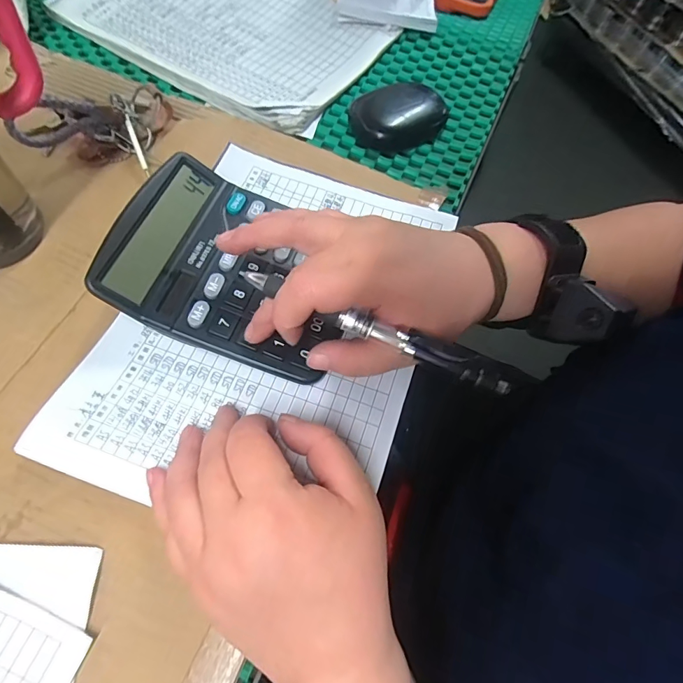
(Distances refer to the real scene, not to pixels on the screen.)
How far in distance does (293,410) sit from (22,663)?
17.1 cm

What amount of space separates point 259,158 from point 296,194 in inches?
1.77

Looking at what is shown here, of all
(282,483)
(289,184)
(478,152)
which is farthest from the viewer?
(478,152)

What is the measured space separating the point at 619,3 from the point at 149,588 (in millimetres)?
2968

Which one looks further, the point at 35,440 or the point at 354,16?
the point at 354,16

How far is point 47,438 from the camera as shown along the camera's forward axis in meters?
0.227

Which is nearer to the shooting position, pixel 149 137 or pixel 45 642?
pixel 45 642

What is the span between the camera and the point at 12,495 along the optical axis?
228mm

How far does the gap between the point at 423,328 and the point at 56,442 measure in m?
0.203

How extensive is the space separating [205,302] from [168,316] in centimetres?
2.2

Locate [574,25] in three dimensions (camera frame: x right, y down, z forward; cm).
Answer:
(118.6, -160.7, 218.8)

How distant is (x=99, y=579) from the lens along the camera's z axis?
21.4cm

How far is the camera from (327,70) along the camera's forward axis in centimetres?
42.1

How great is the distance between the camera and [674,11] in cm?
186.8

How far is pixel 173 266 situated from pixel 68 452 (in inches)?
4.66

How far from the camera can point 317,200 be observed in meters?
0.329

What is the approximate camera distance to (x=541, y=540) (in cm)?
20.9

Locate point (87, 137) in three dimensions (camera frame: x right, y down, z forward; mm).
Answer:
(-195, -156, 327)

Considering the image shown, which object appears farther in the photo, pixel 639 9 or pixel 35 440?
pixel 639 9

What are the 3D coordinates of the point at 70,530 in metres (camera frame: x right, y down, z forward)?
(-0.143, 0.100, 0.223)

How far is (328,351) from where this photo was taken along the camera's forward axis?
0.222 m

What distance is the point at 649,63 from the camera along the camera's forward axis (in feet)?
6.382

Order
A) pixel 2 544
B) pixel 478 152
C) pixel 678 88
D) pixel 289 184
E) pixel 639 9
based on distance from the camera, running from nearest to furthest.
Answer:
pixel 2 544, pixel 289 184, pixel 478 152, pixel 678 88, pixel 639 9
